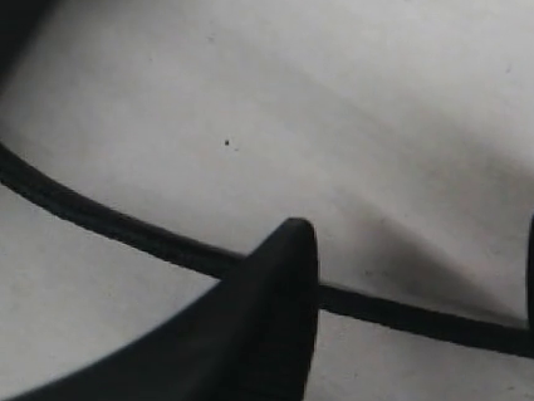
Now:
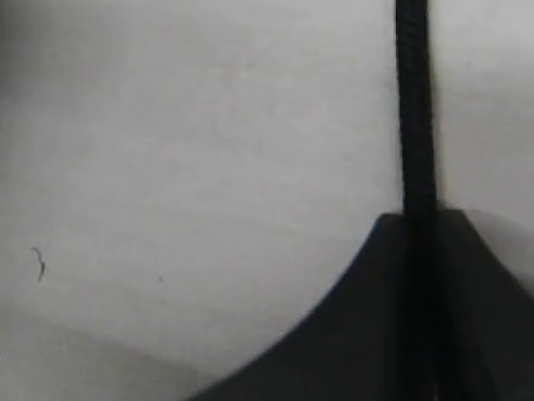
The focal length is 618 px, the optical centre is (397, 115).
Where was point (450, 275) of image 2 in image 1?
on the gripper
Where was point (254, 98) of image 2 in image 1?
out of view
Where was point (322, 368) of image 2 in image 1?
on the gripper
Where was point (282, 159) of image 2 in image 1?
out of view
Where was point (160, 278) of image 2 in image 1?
out of view
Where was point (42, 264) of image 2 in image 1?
out of view
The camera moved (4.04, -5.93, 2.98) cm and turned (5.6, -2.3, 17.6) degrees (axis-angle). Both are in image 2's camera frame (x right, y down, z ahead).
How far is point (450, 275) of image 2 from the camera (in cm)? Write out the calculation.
Match in image 1: it moves with the camera, so can't triangulate
Depth ≈ 9.2 cm
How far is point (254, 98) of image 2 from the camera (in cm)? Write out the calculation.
Match in image 1: out of view, so can't triangulate
Depth ≈ 12.8 cm
